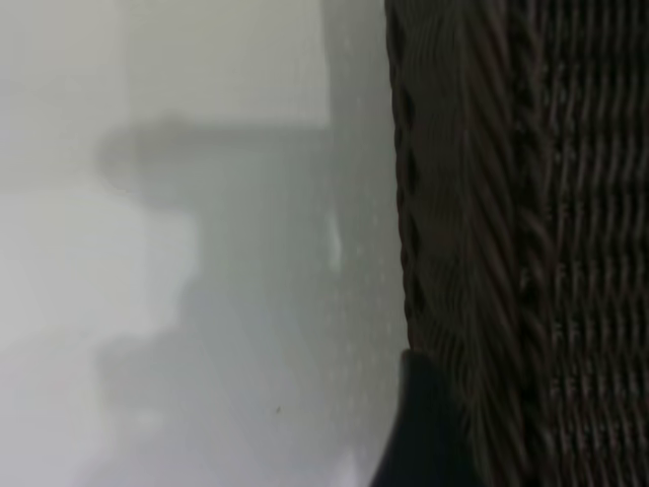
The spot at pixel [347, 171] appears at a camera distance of 240 millimetres.
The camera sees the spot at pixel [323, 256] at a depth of 240 millimetres.
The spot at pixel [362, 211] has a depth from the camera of 241 millimetres.
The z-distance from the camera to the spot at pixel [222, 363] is 235 millimetres.
